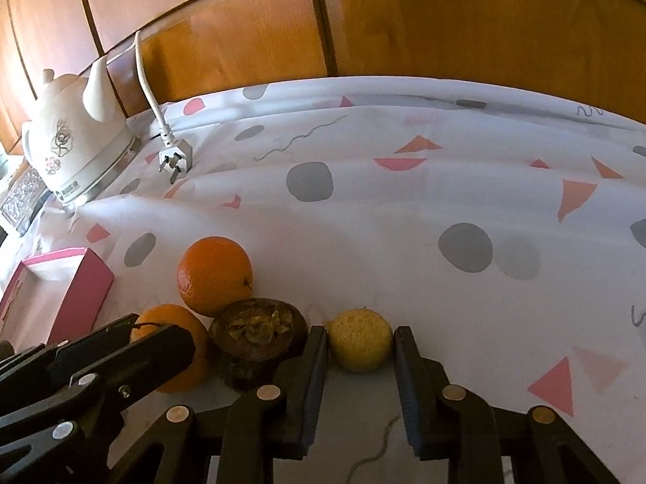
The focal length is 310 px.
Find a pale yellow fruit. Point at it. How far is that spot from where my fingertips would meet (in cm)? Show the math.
Where the fingertips would meet: at (362, 337), depth ≈ 12.9 cm
Pale yellow fruit: at (360, 340), depth ≈ 10.9 cm
Forward = object depth - fingertip depth = 10.9 - 12.9 = -2.0 cm
Right of the fingertips ≈ -0.1 cm
Down from the fingertips ≈ -0.5 cm
Total distance = sqrt(forward^2 + right^2 + down^2) = sqrt((-2.0)^2 + (-0.1)^2 + (-0.5)^2) = 2.1 cm
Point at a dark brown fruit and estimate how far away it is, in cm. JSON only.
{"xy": [256, 336], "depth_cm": 11.2}
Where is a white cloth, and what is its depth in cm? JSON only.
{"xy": [465, 186], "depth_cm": 16.0}
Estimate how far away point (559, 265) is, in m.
0.14
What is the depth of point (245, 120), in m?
0.29
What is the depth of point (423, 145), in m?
0.21
